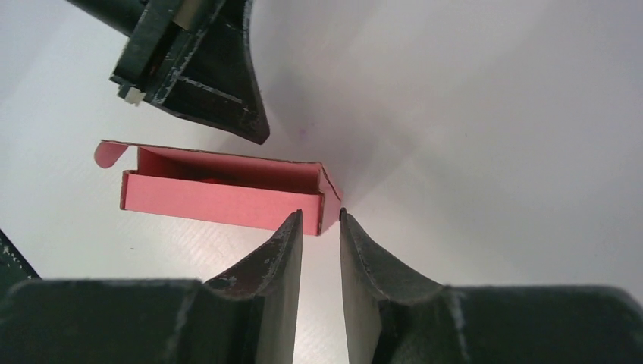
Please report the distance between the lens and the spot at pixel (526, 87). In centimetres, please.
I'd say 24.9 centimetres.

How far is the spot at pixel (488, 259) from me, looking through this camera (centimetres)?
It's 24.4 centimetres away.

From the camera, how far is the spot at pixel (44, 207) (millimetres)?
That's 301 millimetres.

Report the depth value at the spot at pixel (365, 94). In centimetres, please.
Around 26.6 centimetres.

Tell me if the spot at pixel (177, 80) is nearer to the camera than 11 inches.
Yes

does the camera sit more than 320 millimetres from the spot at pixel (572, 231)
No

